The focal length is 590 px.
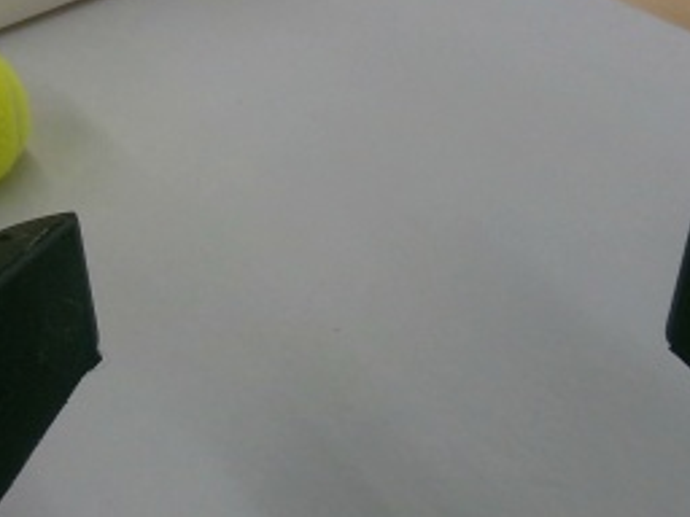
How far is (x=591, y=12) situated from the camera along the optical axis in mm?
360

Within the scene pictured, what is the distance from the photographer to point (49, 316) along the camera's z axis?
0.079 m

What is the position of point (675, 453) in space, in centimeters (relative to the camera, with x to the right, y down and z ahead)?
(10.2, 6.0, 18.3)

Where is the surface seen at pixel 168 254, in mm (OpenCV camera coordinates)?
(-68, -2, 224)

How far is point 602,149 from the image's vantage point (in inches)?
10.85

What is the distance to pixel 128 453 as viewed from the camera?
0.576 feet

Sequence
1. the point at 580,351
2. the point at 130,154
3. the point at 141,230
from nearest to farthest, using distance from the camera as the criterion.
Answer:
the point at 580,351 < the point at 141,230 < the point at 130,154

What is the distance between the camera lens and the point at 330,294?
21.6 cm

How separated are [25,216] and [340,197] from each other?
0.419 ft

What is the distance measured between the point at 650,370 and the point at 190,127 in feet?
0.704

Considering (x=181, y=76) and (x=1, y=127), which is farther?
(x=181, y=76)

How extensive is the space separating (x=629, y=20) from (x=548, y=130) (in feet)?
0.441

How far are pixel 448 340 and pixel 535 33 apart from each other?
222mm

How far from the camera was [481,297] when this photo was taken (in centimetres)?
21.8

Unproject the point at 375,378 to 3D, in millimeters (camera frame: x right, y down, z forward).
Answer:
(10, 39, 195)

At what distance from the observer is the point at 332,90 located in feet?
0.967

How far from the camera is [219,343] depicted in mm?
201

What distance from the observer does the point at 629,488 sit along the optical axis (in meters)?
0.176

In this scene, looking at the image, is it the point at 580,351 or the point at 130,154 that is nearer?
the point at 580,351

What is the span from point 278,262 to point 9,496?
0.112 metres

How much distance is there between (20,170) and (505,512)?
0.754 feet

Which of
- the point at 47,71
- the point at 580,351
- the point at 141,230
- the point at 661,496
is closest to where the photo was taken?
the point at 661,496

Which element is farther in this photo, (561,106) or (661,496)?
(561,106)
